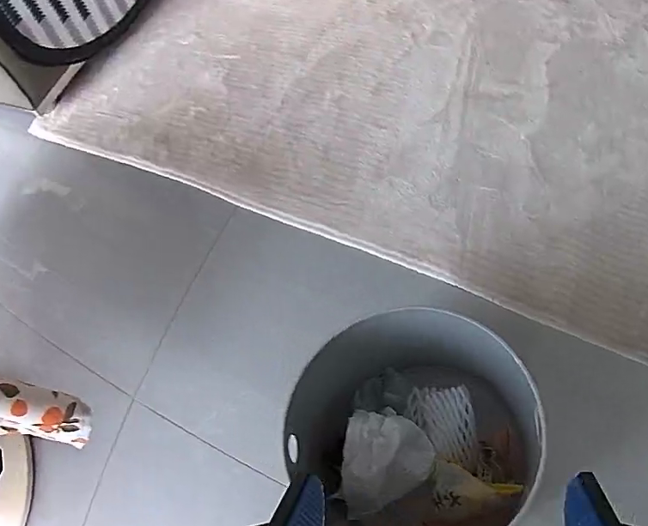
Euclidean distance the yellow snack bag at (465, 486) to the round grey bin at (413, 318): 8.3in
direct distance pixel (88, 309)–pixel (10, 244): 13.6in
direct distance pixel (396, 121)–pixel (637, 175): 16.4in
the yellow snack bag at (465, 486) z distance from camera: 20.6in
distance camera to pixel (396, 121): 35.3in
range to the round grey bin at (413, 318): 18.5in
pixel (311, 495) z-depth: 4.3in
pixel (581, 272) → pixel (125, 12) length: 47.4in
